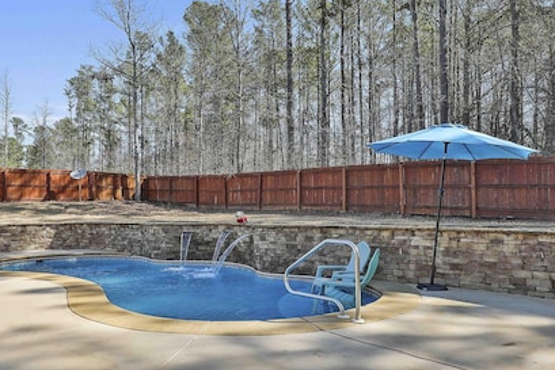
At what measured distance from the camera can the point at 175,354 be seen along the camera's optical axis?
2.81 meters

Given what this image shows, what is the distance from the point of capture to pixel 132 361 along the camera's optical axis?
2653 millimetres

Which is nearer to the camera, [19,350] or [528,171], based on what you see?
[19,350]

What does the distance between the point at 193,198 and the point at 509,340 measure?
16.9 meters

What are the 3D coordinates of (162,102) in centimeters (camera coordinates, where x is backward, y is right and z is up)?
(-3130, -879, 620)

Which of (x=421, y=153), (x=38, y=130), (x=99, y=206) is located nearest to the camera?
(x=421, y=153)

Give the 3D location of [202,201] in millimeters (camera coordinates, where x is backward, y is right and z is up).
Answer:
(-18895, -3482, -770)

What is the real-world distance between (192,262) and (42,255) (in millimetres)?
3375

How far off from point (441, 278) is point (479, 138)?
2183 mm

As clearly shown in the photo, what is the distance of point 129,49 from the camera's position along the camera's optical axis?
1998 cm

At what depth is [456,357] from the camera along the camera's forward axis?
9.77ft

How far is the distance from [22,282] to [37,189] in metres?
15.0

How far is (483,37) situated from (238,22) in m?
10.8

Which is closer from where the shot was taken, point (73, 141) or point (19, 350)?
point (19, 350)

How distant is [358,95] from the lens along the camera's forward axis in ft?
80.4

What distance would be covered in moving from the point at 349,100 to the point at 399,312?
2018 centimetres

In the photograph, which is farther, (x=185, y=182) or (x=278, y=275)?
(x=185, y=182)

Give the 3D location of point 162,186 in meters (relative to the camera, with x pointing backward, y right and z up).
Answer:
(-20.78, -5.92, -0.09)

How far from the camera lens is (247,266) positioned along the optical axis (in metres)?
8.52

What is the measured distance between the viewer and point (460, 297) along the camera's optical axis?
16.9 ft

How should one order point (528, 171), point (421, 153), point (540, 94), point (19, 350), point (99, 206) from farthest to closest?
point (540, 94), point (99, 206), point (528, 171), point (421, 153), point (19, 350)

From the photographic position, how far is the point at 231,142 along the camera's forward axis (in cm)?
2977

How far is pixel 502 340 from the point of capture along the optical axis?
3411 millimetres
